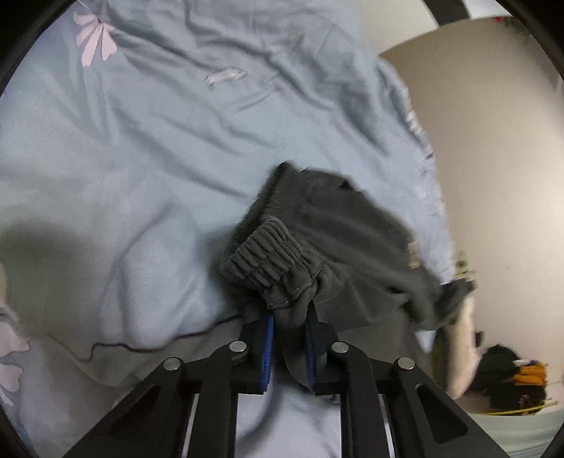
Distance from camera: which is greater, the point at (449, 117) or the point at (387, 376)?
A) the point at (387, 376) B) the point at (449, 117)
B
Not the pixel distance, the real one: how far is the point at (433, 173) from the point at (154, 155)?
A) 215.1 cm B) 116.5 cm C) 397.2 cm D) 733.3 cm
B
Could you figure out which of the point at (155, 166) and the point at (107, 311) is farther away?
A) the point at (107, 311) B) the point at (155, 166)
B
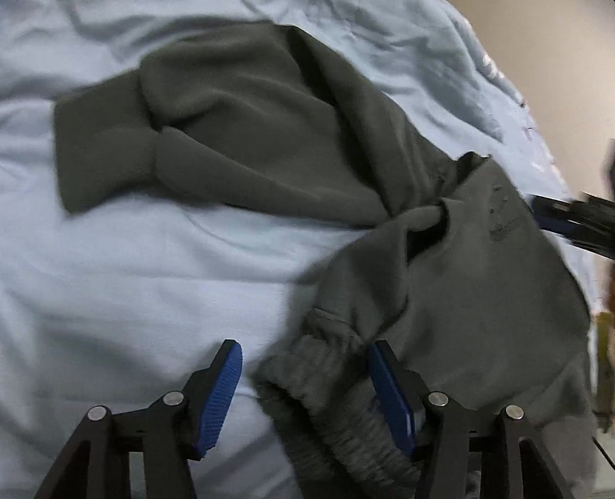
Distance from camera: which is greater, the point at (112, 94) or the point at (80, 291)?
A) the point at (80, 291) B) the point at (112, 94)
B
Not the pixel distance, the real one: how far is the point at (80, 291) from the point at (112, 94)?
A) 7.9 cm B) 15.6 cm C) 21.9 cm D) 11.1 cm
D
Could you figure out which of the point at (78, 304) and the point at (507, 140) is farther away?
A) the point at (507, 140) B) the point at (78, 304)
A
